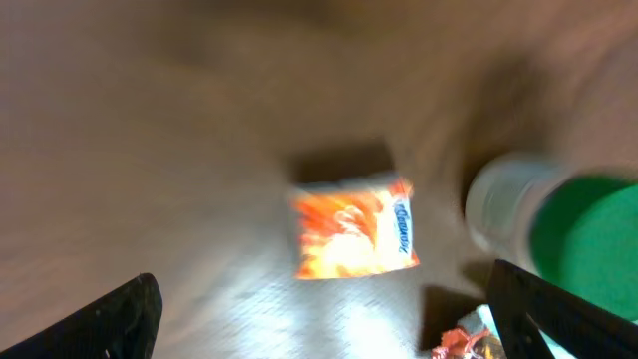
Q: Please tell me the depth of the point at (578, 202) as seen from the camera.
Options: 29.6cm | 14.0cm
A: 14.0cm
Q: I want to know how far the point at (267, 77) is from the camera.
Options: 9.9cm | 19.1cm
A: 19.1cm
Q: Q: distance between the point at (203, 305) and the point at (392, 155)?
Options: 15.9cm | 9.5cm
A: 15.9cm
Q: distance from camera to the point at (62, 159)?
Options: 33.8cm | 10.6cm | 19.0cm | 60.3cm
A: 19.0cm
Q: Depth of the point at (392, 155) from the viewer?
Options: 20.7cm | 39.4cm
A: 20.7cm
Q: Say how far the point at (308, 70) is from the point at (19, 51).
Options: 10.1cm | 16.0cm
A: 16.0cm
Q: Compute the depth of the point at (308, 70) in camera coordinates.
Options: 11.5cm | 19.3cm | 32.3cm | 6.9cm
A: 19.3cm
